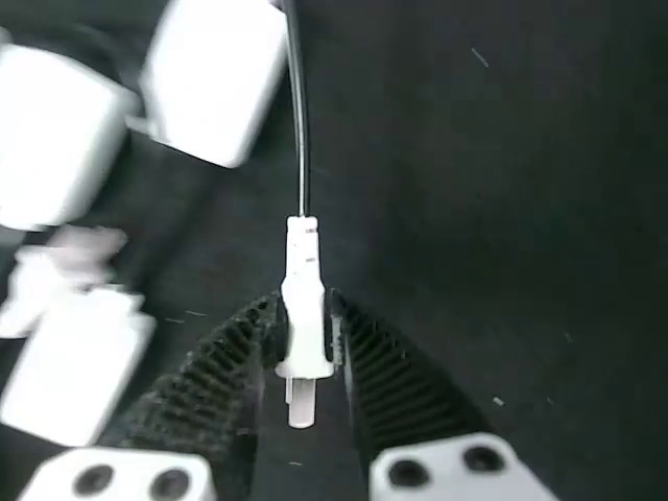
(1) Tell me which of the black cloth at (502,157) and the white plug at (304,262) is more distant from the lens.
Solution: The black cloth.
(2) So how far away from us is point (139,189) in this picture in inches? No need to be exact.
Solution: Approx. 7 inches.
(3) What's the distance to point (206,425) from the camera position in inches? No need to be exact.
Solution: Approx. 3 inches.
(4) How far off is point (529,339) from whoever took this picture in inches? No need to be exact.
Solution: Approx. 7 inches.
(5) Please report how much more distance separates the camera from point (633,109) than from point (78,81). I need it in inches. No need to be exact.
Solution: Approx. 1 inch.
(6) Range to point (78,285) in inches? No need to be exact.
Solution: Approx. 6 inches.
